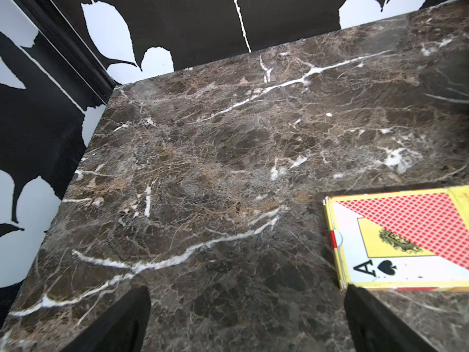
- Tell me how much farther the gripper must advance to line up with the yellow-red card pack @ column 419, row 239.
[1] 2.4 cm
[2] 5.0 cm
- [2] 5.0 cm
- Quick one: is the yellow-red card pack @ column 419, row 239 leftward of the tool tip?
[1] No
[2] Yes
- [1] No
